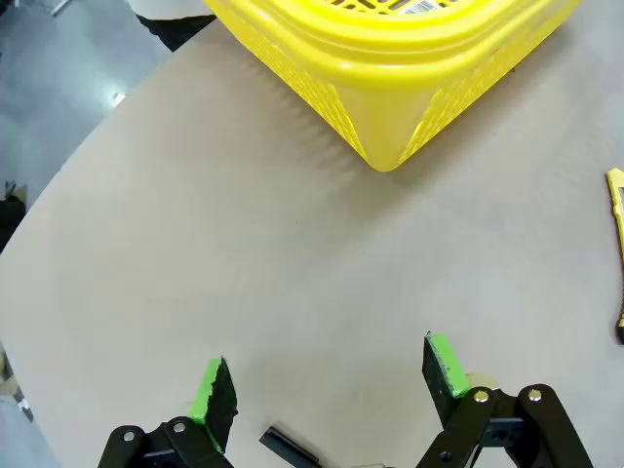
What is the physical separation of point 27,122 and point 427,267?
92.88 inches

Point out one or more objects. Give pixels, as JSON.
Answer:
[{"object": "basket", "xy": [390, 88]}]

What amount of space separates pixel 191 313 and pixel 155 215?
0.09 meters

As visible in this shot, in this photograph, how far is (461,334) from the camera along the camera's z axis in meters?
0.23

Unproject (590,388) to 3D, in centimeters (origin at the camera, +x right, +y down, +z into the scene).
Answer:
(22.3, 12.0, 19.8)

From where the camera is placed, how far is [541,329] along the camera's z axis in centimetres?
21.4

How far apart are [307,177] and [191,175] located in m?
0.10

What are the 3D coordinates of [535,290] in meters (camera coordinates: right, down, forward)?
(0.164, 0.038, 0.220)

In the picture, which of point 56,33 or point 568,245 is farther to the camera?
point 56,33

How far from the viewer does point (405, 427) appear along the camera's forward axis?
0.22 meters

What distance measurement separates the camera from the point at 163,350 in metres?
0.26

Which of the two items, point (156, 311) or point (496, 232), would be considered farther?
point (156, 311)

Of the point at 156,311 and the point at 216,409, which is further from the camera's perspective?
the point at 156,311

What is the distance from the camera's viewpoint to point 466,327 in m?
0.23

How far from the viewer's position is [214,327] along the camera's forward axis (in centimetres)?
25.4

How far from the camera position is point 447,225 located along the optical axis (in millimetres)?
237

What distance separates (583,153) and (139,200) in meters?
0.38

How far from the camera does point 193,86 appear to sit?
0.947 feet
